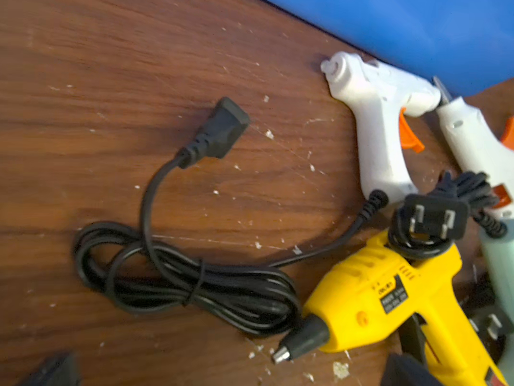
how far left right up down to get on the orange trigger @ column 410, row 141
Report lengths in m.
Right: 0.135m; up: 0.002m.
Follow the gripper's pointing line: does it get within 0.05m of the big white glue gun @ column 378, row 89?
No.
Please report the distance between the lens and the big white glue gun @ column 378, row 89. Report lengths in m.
Around 0.221m.
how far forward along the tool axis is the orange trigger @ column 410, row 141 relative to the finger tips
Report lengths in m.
Around 0.156m.
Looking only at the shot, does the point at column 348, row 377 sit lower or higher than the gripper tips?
Lower.
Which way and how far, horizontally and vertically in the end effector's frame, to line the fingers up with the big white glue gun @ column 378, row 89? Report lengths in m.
Right: 0.106m; up: 0.037m.
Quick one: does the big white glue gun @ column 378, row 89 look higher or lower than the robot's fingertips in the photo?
Higher.
